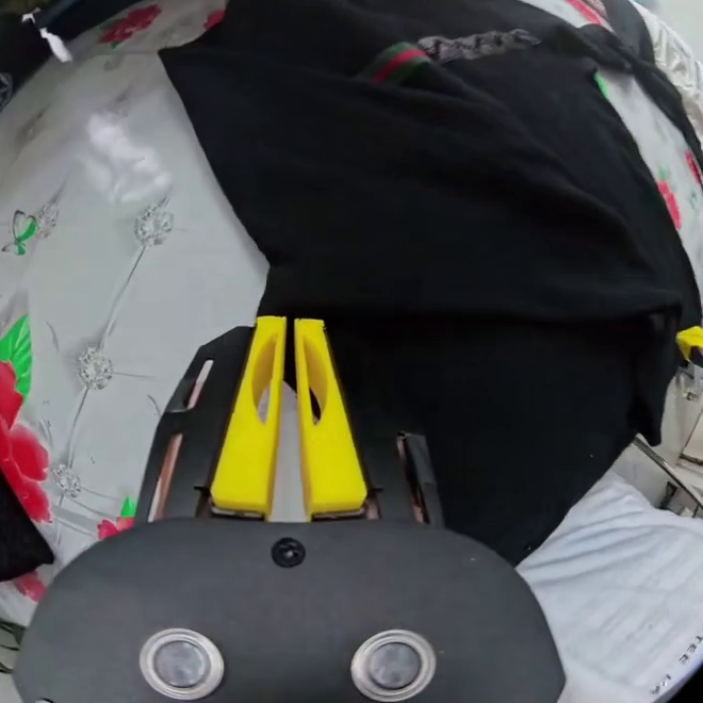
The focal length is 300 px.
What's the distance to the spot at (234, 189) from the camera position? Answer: The spot at (234, 189) sits about 7.6 in away.
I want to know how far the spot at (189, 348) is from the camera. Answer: It's roughly 7.5 in from the lens.
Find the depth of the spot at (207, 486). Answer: The spot at (207, 486) sits about 2.4 in away.
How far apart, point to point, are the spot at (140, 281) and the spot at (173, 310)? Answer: I'd say 1.4 in.
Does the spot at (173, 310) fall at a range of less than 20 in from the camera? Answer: Yes
